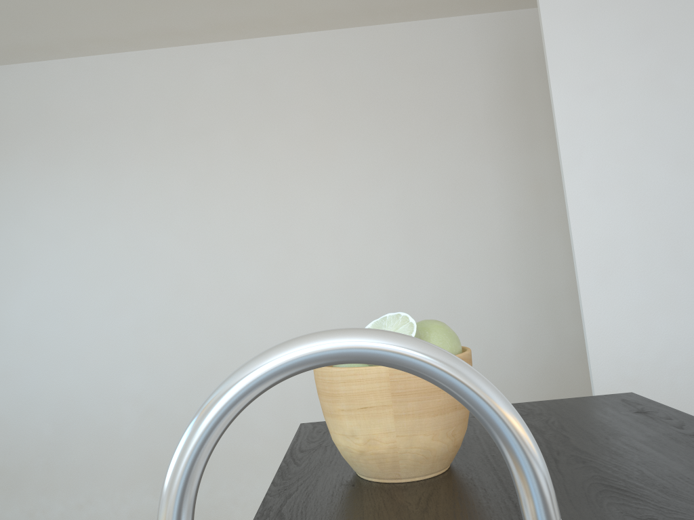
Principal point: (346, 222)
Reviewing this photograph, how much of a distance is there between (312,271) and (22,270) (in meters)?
1.65

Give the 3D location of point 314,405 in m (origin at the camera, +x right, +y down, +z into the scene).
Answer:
(-0.18, 1.00, 3.27)

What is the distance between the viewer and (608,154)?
79.1 inches

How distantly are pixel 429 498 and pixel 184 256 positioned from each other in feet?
9.59

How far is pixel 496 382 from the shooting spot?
128 inches

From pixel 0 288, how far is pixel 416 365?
376cm

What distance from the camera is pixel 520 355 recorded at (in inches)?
129

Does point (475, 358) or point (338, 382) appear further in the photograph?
point (475, 358)

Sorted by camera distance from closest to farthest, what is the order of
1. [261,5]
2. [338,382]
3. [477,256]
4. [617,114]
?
[338,382] → [617,114] → [261,5] → [477,256]

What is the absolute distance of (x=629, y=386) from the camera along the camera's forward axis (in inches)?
75.6

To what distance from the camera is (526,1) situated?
3.38 meters

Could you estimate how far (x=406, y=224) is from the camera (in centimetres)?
336

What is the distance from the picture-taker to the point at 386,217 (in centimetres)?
337

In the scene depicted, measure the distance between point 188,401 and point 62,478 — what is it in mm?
800

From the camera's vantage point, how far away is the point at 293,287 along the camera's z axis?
3.35 metres

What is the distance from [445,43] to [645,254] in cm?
194

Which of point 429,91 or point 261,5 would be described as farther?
point 429,91

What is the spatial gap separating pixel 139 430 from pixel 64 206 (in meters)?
1.33

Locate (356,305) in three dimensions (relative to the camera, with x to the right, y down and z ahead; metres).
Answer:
(0.05, 0.46, 3.32)

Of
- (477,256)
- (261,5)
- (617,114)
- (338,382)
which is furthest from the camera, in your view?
(477,256)

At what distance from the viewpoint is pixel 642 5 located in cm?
206

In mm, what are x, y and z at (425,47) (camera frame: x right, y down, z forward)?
(458, -1016, 3478)

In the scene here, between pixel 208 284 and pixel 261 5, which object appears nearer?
pixel 261 5
